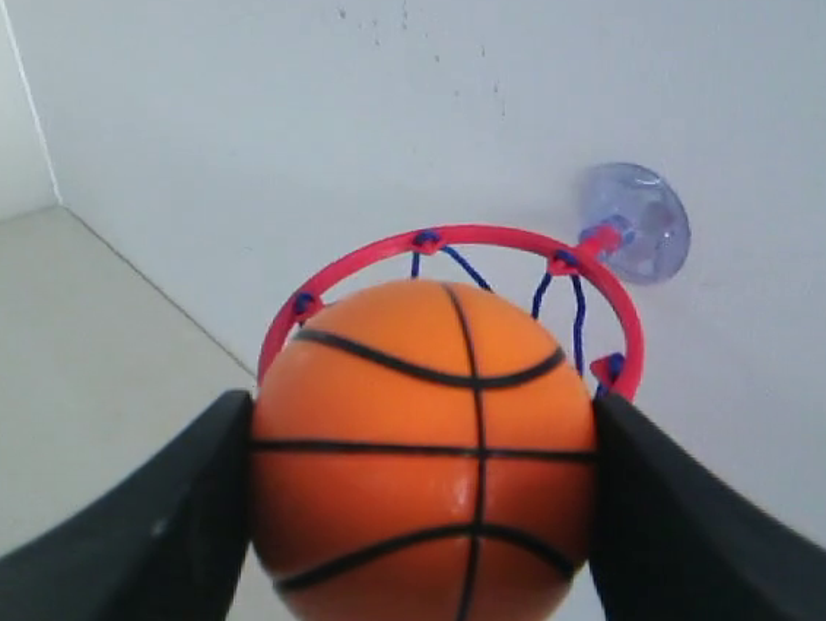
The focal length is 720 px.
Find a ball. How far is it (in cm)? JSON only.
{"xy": [422, 458], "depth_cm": 9.2}
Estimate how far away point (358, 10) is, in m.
0.300
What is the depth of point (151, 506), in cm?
8.1
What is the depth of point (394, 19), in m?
0.285
